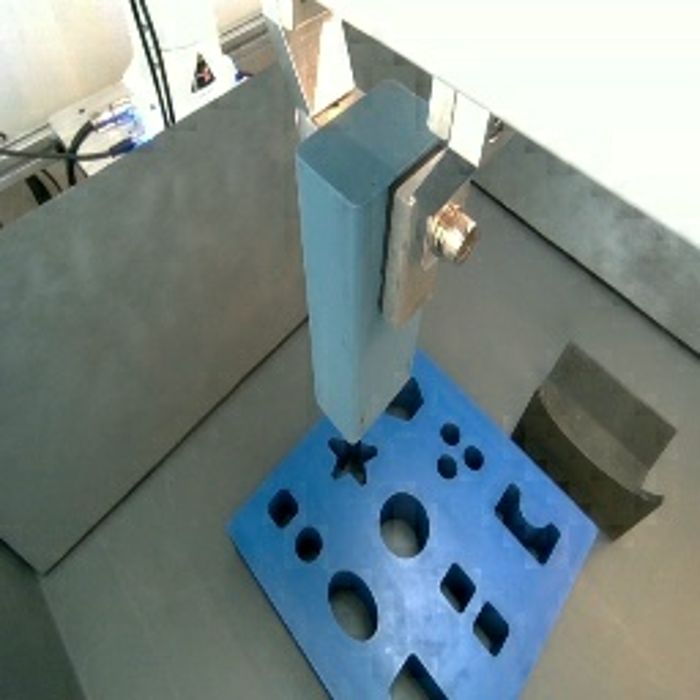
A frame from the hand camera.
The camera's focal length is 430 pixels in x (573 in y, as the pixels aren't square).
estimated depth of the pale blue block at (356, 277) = 133mm.
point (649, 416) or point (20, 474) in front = Point (20, 474).
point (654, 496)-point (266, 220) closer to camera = Point (654, 496).
